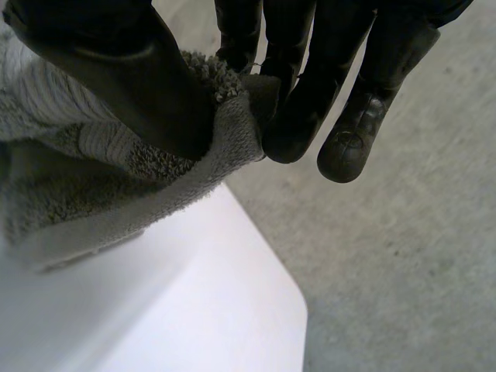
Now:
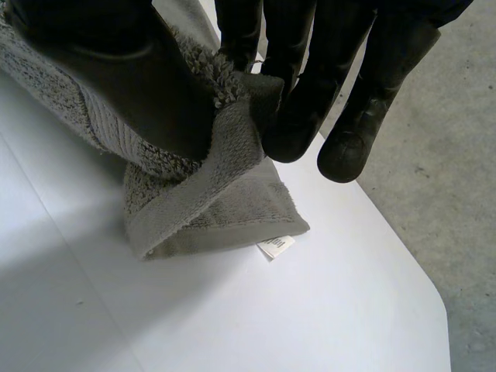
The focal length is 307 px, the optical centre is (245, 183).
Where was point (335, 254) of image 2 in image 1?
[193, 272]
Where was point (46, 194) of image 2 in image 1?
out of view
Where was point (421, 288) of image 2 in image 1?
[285, 294]
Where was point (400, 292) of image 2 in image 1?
[261, 301]
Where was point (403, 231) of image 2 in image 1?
[273, 241]
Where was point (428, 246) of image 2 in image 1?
[294, 254]
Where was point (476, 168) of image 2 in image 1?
[329, 185]
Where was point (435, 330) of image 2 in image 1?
[292, 332]
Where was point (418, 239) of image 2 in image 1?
[286, 248]
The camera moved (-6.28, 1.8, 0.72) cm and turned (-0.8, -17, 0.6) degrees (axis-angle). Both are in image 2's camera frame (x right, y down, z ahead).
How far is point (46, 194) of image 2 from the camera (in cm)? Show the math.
Match in image 1: out of view, so can't triangulate
Estimated depth ≈ 18.5 cm
